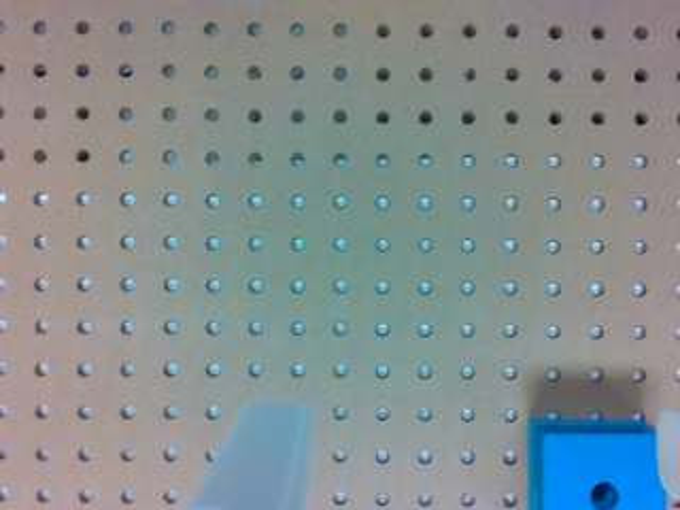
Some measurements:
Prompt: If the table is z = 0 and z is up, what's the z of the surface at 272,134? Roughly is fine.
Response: around 0.00 m

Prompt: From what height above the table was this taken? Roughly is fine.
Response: around 0.39 m

